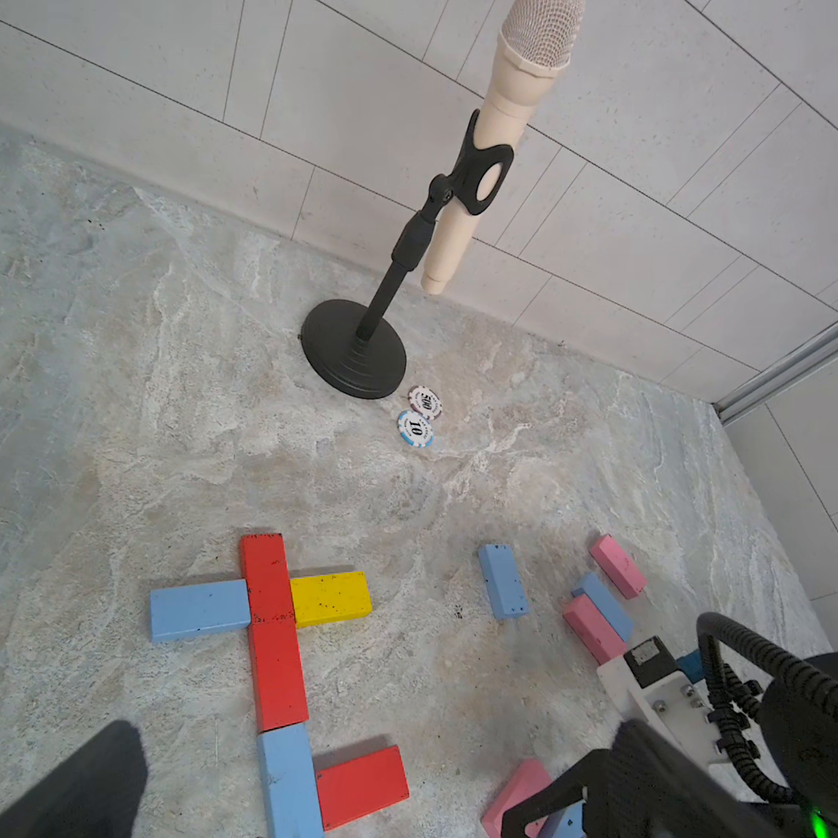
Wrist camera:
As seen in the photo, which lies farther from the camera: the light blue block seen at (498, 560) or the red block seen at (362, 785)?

The light blue block, it's more distant.

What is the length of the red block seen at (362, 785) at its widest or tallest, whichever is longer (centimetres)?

It's 5.6 centimetres long.

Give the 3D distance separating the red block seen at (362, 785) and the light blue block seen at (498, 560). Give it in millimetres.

Roughly 207 millimetres.

